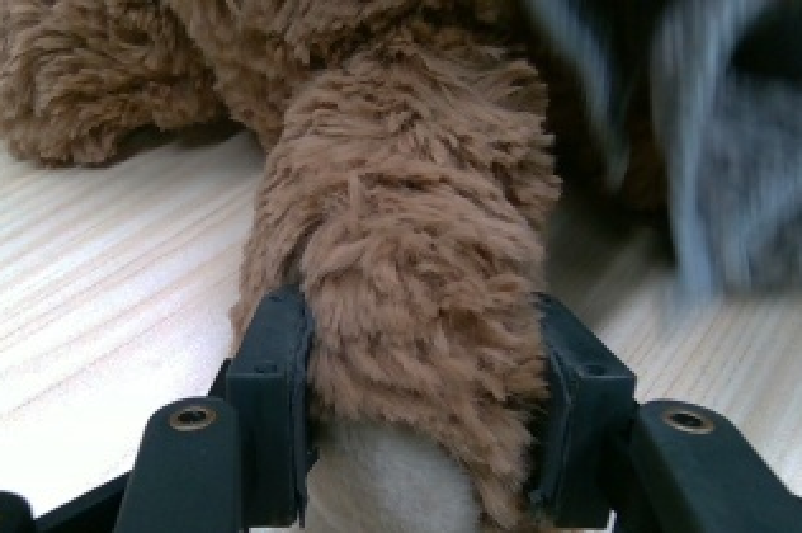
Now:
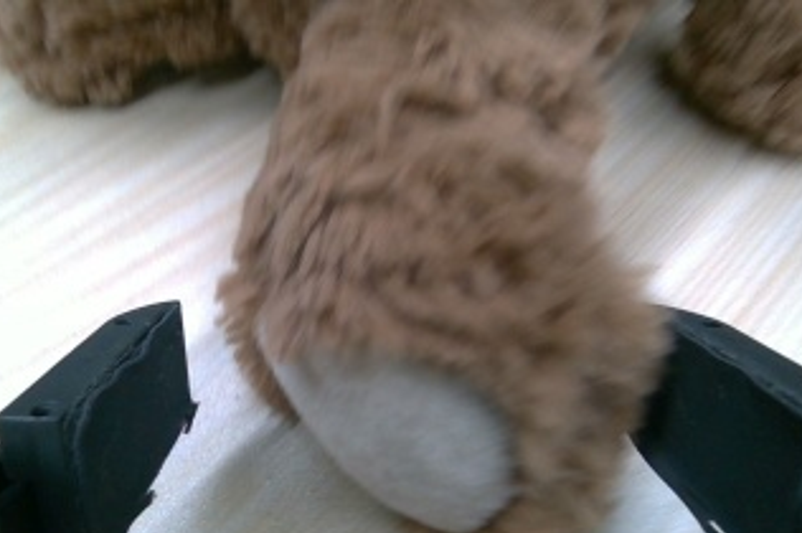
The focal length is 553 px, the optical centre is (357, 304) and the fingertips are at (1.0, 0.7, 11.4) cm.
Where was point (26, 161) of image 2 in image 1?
[8, 217]
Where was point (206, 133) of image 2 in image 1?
[189, 190]
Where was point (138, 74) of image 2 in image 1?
[122, 136]
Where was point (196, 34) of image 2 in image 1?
[181, 103]
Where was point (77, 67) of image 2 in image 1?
[64, 130]
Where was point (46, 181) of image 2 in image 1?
[29, 236]
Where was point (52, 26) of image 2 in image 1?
[42, 95]
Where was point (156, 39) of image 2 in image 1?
[142, 106]
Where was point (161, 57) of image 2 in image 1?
[146, 122]
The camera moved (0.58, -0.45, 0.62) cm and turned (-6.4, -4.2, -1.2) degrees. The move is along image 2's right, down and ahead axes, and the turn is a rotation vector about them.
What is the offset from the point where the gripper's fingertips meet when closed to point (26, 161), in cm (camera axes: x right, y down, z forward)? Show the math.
In image 1: (8, 217)
Lens distortion: small
Corrected for the turn = (8, 217) rotated by (6.4, 4.2, 1.2) degrees = (57, 151)
Disparity in x = 57 - 26 = 31 px
Pixels from centre = 57 - 357 = -300 px
Depth = (focal length × move right - pixels from centre × move ahead) / disparity = (553 × 0.58 - (-300) × 0.62) / 31 = (320.74 - (-186)) / 31 = 506.74 / 31 = 16.3 cm
Right of the camera = (x - centre x) × depth / focal length = (26 - 357) × 16.3 / 553 = -9.8 cm
Down from the camera = (y - centre y) × depth / focal length = (161 - 304) × 16.3 / 553 = -4.2 cm
Offset = (right, down, depth) - fingertips = (-9.8, -4.2, 16.3) - (1.0, 0.7, 11.4) = (-10.8, -4.9, 4.9) cm
Is that point where the fingertips would close? no
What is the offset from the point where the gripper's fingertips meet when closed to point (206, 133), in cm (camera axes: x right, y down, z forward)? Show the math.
In image 1: (189, 190)
Lens distortion: small
Corrected for the turn = (189, 190) rotated by (6.4, 4.2, 1.2) degrees = (231, 124)
Disparity in x = 231 - 206 = 25 px
Pixels from centre = 231 - 357 = -126 px
Depth = (focal length × move right - pixels from centre × move ahead) / disparity = (553 × 0.58 - (-126) × 0.62) / 25 = (320.74 - (-78.12)) / 25 = 398.86 / 25 = 16.0 cm
Right of the camera = (x - centre x) × depth / focal length = (206 - 357) × 16.0 / 553 = -4.4 cm
Down from the camera = (y - centre y) × depth / focal length = (133 - 304) × 16.0 / 553 = -4.9 cm
Offset = (right, down, depth) - fingertips = (-4.4, -4.9, 16.0) - (1.0, 0.7, 11.4) = (-5.4, -5.6, 4.6) cm
Is that point where the fingertips would close? no
